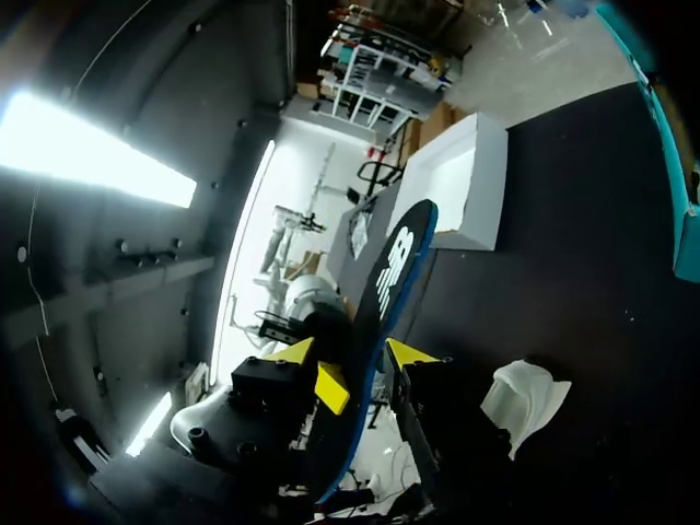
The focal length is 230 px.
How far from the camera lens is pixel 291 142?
15.045 ft

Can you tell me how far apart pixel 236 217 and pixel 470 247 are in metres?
5.002

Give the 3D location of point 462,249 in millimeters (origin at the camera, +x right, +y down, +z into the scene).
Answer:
(255, -18, 495)

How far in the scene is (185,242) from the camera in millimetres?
3549

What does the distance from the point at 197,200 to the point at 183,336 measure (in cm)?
304.0

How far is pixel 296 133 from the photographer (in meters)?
4.579

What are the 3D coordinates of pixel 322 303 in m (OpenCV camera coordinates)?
(-0.038, 0.058, 0.288)

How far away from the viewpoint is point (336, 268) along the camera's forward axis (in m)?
2.078

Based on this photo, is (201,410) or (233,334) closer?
(201,410)

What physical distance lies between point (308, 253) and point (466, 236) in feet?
14.181

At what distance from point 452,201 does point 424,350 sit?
15.64 inches

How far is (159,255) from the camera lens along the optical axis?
2720 millimetres

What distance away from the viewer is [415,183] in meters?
0.728

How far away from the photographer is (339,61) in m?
2.951

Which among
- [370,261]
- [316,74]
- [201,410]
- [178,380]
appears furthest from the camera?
[316,74]

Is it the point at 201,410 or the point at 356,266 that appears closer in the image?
the point at 201,410

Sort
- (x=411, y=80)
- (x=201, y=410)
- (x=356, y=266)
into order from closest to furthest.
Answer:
(x=201, y=410) < (x=356, y=266) < (x=411, y=80)

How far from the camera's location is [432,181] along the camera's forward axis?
0.722m

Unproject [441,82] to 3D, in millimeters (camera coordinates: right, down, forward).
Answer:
(1258, -2469, 2393)

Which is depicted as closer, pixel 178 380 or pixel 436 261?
pixel 436 261

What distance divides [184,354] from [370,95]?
672.9 cm

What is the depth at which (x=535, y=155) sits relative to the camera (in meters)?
0.307

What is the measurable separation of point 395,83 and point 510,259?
3.282 meters
